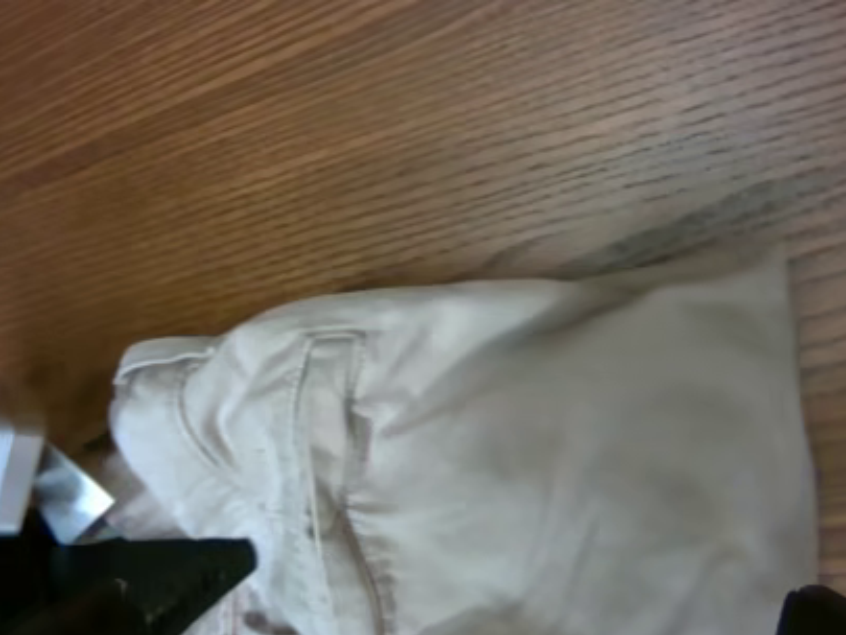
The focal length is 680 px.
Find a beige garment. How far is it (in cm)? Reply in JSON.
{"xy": [500, 458], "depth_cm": 25.4}
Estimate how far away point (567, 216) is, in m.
0.251
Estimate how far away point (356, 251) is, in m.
0.279
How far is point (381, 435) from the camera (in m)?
0.270
